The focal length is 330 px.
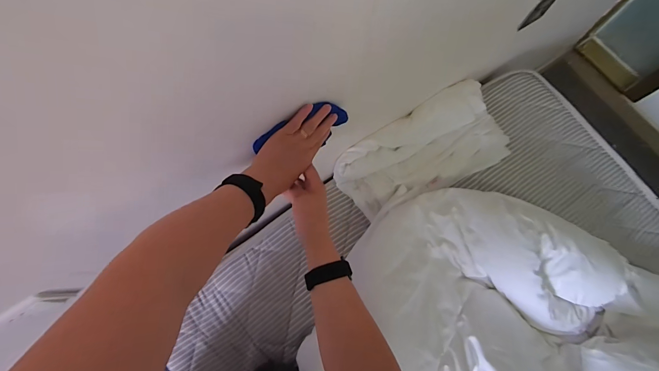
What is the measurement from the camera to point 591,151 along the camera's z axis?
94.0cm

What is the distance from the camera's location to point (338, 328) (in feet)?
1.393

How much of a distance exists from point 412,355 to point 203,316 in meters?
0.494

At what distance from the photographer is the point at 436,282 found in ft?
2.296

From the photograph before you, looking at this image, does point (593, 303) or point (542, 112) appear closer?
point (593, 303)

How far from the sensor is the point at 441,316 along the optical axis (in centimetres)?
67.4

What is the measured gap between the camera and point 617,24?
1360 millimetres

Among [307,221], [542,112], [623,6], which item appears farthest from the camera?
[623,6]

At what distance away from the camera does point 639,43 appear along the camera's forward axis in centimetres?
130.7

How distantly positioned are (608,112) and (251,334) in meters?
1.666

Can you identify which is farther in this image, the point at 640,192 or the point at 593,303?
the point at 640,192

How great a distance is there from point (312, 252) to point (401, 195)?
378 millimetres

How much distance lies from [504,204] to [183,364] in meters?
0.820

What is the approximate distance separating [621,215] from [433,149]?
1.963ft

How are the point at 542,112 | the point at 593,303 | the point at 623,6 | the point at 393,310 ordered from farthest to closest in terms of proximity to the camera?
the point at 623,6 > the point at 542,112 > the point at 593,303 > the point at 393,310

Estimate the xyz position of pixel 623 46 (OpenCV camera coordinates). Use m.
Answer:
(1.203, -0.569, 1.365)

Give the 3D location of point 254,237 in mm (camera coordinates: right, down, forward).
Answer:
(-196, 136, 869)

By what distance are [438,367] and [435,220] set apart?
286 mm

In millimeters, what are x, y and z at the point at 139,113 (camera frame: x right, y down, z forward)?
(-210, -80, 370)

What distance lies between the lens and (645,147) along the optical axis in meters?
1.364

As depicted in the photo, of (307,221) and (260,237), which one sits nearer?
(307,221)

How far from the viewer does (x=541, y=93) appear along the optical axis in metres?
0.975

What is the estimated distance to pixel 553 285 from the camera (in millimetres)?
728
